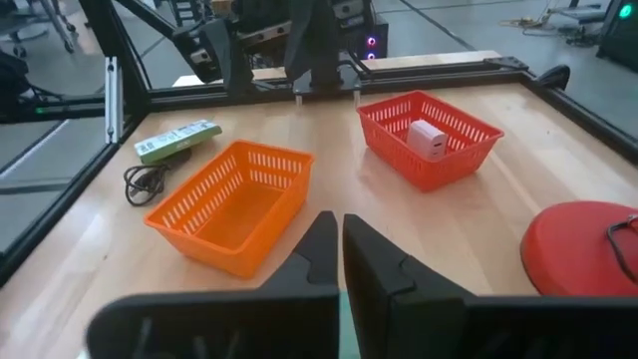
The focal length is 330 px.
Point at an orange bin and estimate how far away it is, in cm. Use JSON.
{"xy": [222, 218], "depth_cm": 37.3}
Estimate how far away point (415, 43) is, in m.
3.228
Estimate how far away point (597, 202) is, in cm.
32.0
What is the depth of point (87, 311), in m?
0.290
